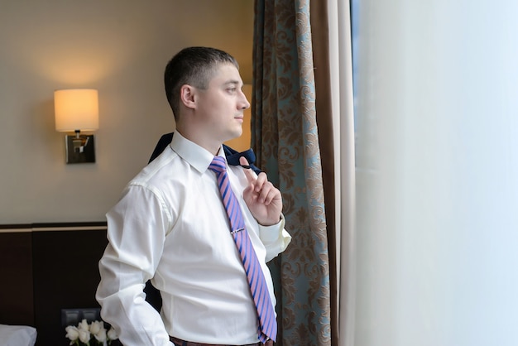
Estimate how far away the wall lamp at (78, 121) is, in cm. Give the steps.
Opposite edges: (76, 88), (76, 163)
Actual size ≈ 38.9 cm
Apparent size = 163 - 88 = 75 px
Focal length ≈ 630 px
Distance = focal length × actual size / apparent size = 630 × 38.9 / 75 = 326.8 cm
